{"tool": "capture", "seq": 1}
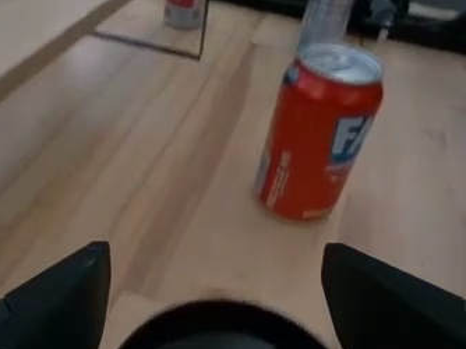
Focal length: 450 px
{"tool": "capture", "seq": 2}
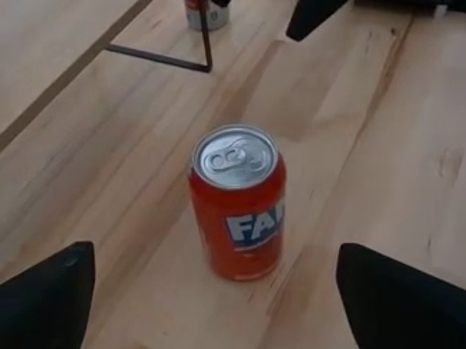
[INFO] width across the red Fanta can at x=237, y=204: 59 millimeters
